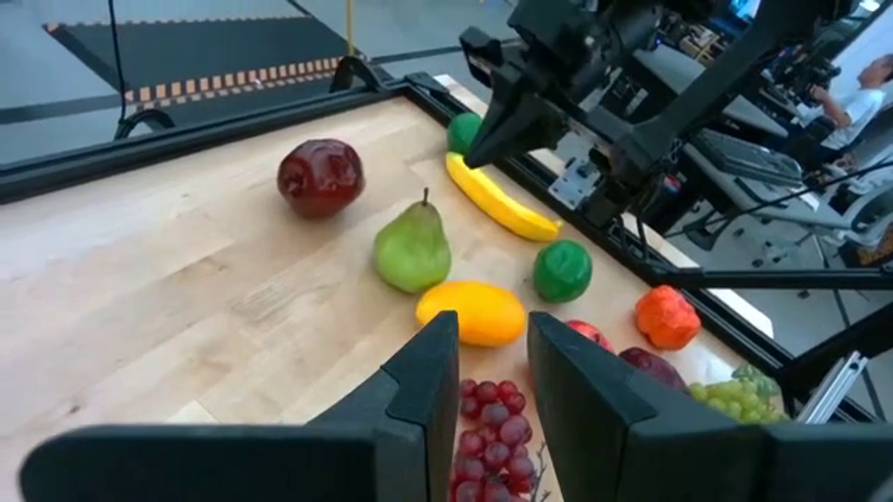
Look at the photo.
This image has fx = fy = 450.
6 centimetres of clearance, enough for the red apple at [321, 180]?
No

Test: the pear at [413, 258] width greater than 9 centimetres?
No

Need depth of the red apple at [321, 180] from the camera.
41.2 centimetres.

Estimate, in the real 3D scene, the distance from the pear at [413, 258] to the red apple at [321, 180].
Best guess: 11.0 centimetres.

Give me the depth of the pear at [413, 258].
Its depth is about 41.6 centimetres.

